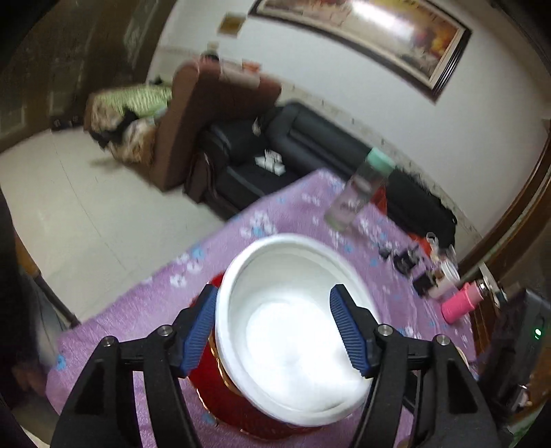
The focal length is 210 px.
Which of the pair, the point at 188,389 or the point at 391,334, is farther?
the point at 188,389

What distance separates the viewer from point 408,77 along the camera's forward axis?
1.090m

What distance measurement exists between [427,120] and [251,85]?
139.3cm

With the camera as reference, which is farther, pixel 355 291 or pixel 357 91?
pixel 357 91

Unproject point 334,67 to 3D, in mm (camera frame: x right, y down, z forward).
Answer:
(493, -1368, 1318)

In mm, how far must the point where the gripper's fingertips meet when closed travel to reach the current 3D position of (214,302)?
40

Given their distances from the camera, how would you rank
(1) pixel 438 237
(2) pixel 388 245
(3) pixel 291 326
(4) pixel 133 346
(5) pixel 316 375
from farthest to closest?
(1) pixel 438 237 > (2) pixel 388 245 > (3) pixel 291 326 > (5) pixel 316 375 > (4) pixel 133 346

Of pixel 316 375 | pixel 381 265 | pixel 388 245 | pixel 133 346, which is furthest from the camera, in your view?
pixel 388 245

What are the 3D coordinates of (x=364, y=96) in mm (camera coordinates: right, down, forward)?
(726, -1102, 1347)

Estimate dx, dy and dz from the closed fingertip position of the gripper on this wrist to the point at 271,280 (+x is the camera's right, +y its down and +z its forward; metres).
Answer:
(-0.003, 0.005, 0.045)

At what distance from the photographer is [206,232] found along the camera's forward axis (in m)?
1.321

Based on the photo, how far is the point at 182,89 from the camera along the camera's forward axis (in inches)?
34.76

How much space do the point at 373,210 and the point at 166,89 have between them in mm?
1726

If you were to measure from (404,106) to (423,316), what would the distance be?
1.611 metres

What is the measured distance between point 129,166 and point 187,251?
160.8 cm

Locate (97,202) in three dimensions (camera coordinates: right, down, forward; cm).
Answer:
(-117.5, -19.9, 101.9)

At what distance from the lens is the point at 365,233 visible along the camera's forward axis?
564 millimetres

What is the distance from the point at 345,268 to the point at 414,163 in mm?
1756

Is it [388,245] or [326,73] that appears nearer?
[388,245]

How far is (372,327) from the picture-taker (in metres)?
0.077

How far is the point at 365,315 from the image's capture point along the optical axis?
0.085 metres

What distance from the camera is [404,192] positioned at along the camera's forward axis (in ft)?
4.500

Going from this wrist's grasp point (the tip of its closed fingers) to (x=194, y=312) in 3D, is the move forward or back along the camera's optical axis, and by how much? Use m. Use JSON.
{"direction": "back", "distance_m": 0.043}

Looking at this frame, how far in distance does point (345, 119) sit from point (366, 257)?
148.4 cm

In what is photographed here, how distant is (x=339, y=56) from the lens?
124.3 cm

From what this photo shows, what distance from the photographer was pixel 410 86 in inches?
44.25

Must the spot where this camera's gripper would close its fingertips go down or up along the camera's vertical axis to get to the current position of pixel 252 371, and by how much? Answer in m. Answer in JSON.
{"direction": "down", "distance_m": 0.065}
